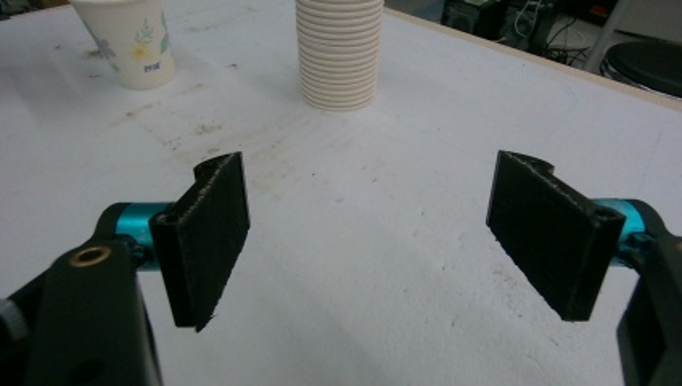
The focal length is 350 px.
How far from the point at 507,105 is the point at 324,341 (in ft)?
0.904

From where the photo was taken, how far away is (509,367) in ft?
0.536

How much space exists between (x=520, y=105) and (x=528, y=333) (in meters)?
0.229

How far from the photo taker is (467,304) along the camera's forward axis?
0.608 feet

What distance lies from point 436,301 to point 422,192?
8.3 centimetres

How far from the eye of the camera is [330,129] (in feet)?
0.966

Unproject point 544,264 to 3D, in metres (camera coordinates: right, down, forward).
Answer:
(0.052, 0.018, 0.088)

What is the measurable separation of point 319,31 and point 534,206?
0.235 metres

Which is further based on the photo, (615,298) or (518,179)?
(615,298)

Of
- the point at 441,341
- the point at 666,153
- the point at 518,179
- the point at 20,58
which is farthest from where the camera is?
the point at 20,58

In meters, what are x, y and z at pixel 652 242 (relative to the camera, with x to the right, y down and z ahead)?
(0.068, 0.010, 0.075)

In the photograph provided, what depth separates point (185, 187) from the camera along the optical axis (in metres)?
0.243

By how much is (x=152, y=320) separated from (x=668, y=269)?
19.9cm

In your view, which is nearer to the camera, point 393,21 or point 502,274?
point 502,274

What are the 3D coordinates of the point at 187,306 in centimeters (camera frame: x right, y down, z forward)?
(-3.3, 2.4, 7.5)

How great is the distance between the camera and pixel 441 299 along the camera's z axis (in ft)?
0.614

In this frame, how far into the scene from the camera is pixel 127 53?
1.000 ft

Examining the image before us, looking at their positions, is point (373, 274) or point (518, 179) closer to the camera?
point (518, 179)

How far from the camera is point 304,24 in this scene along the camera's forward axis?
27.8 cm

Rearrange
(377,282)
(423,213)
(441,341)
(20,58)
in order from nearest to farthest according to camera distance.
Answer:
(441,341) → (377,282) → (423,213) → (20,58)

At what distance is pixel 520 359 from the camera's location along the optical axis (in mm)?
166

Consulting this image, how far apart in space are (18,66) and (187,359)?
1.270 feet

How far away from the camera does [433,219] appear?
227 millimetres
